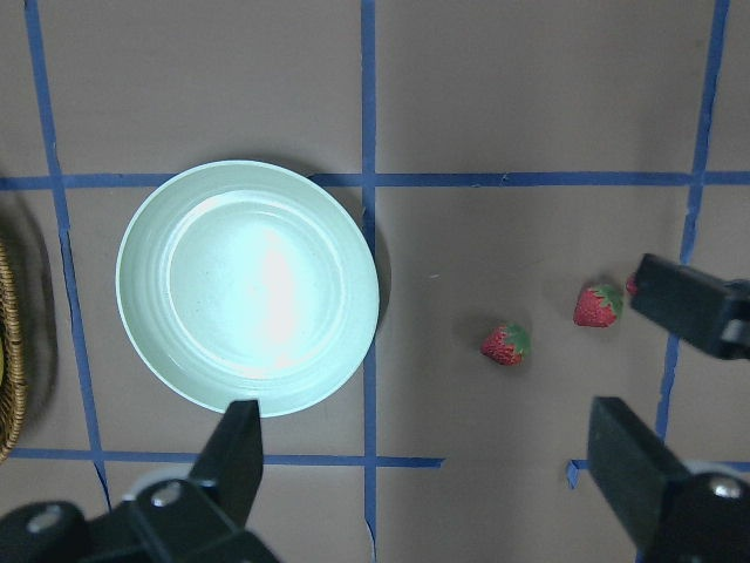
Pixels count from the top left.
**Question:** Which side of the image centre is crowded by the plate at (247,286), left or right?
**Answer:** left

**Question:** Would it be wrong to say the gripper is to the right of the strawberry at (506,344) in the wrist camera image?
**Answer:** yes

